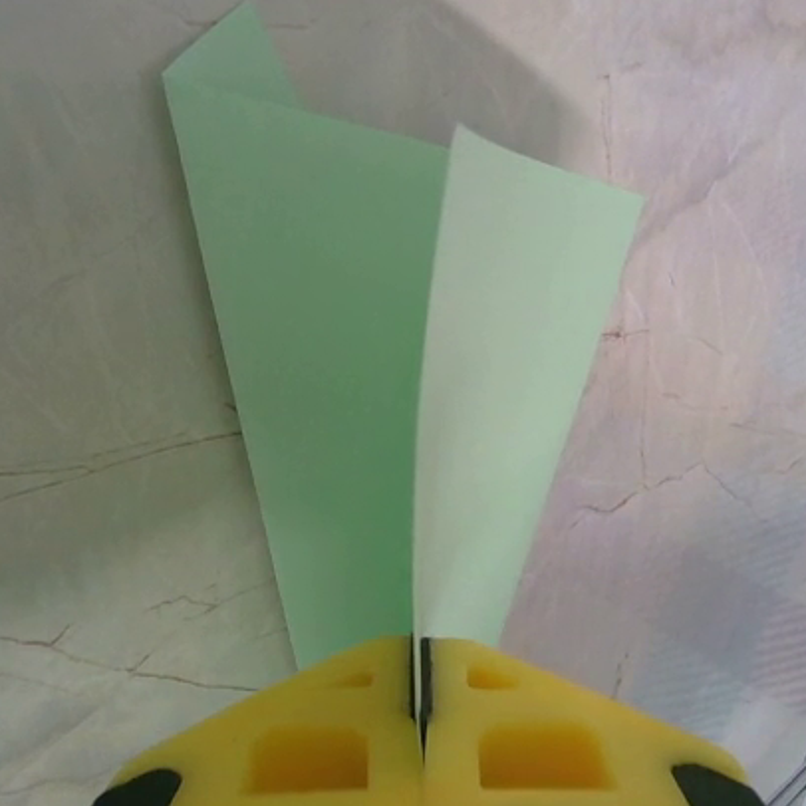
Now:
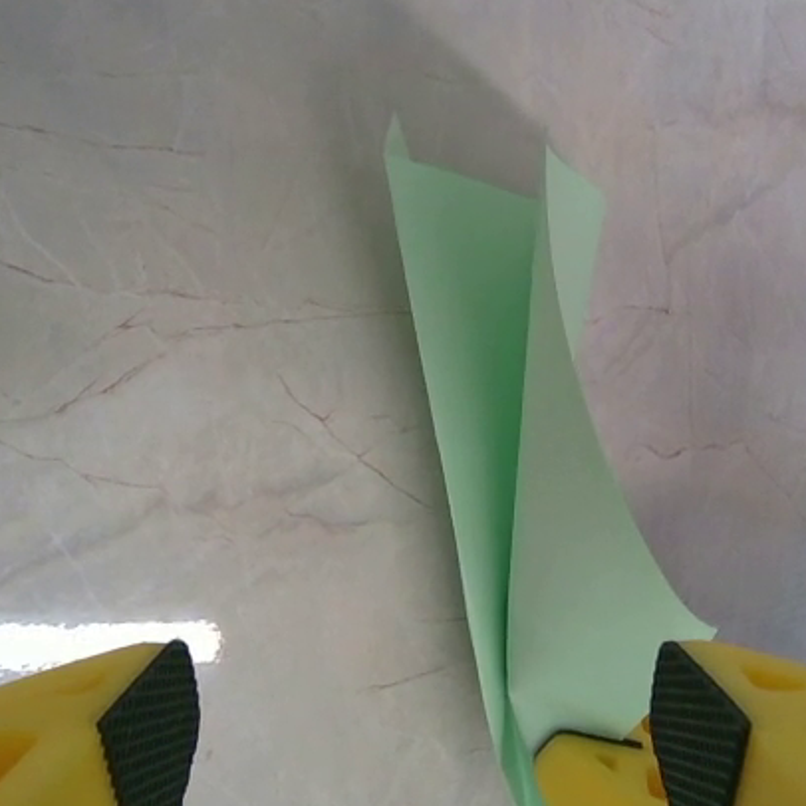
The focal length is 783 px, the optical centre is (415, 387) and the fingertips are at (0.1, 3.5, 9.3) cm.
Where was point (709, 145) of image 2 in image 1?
[685, 95]
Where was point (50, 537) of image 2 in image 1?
out of view
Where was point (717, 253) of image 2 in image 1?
[686, 242]
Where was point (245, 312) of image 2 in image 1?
out of view
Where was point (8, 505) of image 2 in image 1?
out of view
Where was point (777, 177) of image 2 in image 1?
[768, 129]
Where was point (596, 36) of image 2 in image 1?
out of view
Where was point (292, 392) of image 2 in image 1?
out of view
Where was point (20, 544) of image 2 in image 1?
out of view
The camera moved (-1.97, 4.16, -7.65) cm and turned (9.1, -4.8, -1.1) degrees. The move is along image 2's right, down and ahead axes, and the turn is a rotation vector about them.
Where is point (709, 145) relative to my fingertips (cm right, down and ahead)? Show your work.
In image 1: (685, 95)
Lens distortion: small
Corrected for the turn = (685, 95) rotated by (-9.1, 4.8, 1.1) degrees = (751, 229)
Disparity in y = 229 − 145 = 84 px
Pixels from centre = 229 − 387 = -158 px
Depth = (focal length × move down − pixels from centre × move ahead) / disparity = (783 × 4.16 − (-158) × (-7.65)) / 84 = (3257.28 − 1208.7) / 84 = 2048.58 / 84 = 24.4 cm
Right of the camera ≈ 9.3 cm
Down from the camera ≈ -7.6 cm
Offset = (right, down, depth) − fingertips = (9.3, -7.6, 24.4) − (0.1, 3.5, 9.3) = (9.2, -11.1, 15.1) cm
Between the fingers? no
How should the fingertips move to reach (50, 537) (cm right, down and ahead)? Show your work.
In image 1: out of view, so can't triangulate
Depth by eye ≈ 14.2 cm
Right of the camera = (x − centre x) × depth / focal length = (50 − 415) × 14.2 / 783 = -6.6 cm
Down from the camera = (y − centre y) × depth / focal length = (537 − 387) × 14.2 / 783 = 2.7 cm
Offset = (right, down, depth) − fingertips = (-6.6, 2.7, 14.2) − (0.1, 3.5, 9.3) = (-6.7, -0.8, 4.9) cm
Between the fingers? no
